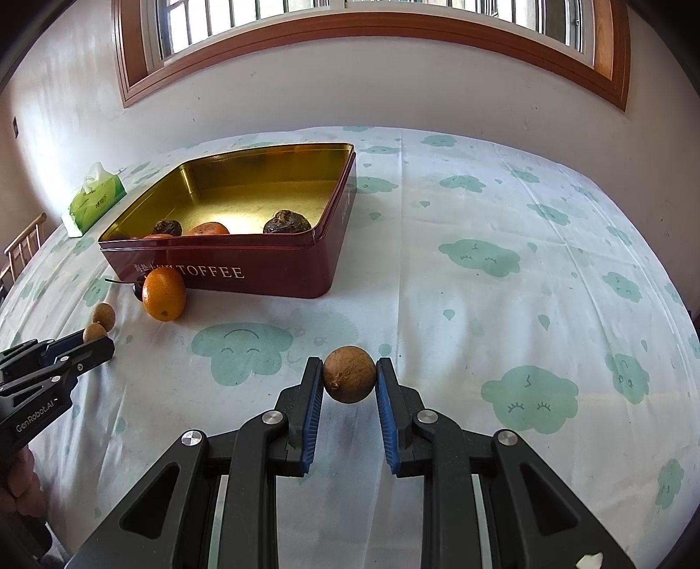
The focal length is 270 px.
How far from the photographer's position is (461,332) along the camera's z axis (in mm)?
157

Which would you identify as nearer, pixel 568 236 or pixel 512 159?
pixel 568 236

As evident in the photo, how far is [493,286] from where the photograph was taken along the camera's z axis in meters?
0.180

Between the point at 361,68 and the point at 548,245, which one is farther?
the point at 361,68

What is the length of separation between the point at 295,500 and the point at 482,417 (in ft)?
0.339

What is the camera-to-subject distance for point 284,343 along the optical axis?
0.157 metres

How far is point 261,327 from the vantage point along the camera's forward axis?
16.5cm

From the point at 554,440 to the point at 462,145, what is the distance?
1.524 feet

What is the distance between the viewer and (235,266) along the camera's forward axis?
16.6 cm

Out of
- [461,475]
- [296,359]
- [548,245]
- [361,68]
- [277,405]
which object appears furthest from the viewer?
[361,68]

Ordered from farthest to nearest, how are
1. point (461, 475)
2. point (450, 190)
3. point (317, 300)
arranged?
point (450, 190)
point (317, 300)
point (461, 475)

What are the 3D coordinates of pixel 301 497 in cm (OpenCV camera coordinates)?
(-2.2, 9.4, 10.0)

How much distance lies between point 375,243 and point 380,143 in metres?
0.275

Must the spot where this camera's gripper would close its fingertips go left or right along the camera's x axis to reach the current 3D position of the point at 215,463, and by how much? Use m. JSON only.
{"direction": "left", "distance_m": 0.039}

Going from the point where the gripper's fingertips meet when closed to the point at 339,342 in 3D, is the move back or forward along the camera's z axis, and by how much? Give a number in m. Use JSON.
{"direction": "forward", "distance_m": 0.028}

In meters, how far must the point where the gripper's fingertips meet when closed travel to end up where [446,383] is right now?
0.054

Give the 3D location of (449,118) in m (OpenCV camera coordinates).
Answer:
(0.236, -0.418, 0.494)

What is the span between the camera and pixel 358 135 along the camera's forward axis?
427 mm

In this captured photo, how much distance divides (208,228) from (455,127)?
0.594 metres

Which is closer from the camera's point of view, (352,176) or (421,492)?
(421,492)

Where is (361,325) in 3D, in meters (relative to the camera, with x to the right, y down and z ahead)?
(0.008, 0.017, 0.164)

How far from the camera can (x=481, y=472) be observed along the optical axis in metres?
0.060

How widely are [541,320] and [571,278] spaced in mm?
77

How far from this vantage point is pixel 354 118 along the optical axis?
545 mm

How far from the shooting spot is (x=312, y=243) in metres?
0.150

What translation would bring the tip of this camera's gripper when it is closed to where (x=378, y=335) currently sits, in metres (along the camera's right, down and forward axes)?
(0.017, -0.014, 0.029)

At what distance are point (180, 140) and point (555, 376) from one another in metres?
1.008
